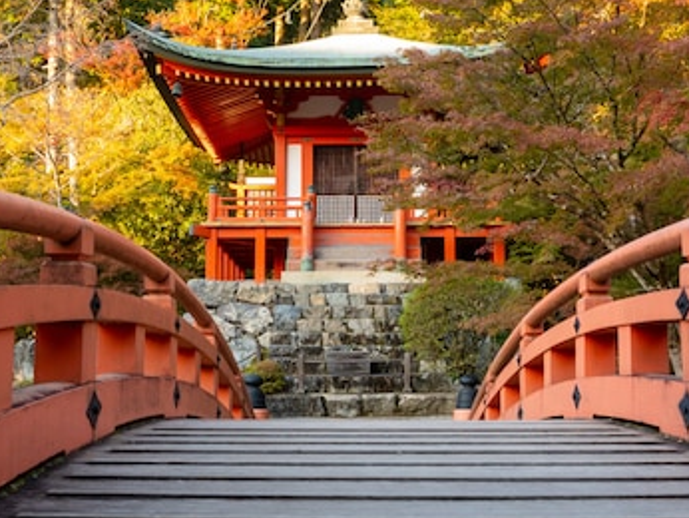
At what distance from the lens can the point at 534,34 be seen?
6.74m

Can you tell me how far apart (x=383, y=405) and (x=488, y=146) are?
14.2 feet

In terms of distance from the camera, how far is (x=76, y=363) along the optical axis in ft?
10.1

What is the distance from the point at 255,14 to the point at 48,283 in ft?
63.8

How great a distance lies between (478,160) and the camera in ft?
24.7

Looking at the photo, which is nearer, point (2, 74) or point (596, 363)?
point (596, 363)

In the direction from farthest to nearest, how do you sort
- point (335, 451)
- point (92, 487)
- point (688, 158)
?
point (688, 158)
point (335, 451)
point (92, 487)

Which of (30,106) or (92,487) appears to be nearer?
(92,487)

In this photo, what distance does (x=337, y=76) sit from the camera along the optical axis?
522 inches

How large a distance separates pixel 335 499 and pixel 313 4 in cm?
2196

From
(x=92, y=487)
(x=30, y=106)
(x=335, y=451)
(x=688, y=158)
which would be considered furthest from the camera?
(x=30, y=106)

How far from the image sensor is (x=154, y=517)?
83.8 inches

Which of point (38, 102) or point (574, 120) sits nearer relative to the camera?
point (574, 120)

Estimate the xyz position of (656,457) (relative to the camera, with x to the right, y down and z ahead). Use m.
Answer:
(1.15, 0.73, 2.88)

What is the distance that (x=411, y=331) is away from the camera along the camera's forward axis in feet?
36.0

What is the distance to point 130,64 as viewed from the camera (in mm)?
19723

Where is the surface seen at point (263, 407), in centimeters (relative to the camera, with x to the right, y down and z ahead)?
(-104, 192, 1005)

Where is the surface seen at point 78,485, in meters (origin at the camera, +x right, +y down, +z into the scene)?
(-0.84, 0.72, 2.46)

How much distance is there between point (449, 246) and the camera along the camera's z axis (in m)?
13.4

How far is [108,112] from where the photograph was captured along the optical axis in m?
16.5

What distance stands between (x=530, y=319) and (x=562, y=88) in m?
2.52

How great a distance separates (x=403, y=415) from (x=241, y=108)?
754 cm

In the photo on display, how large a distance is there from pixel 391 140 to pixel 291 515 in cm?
578
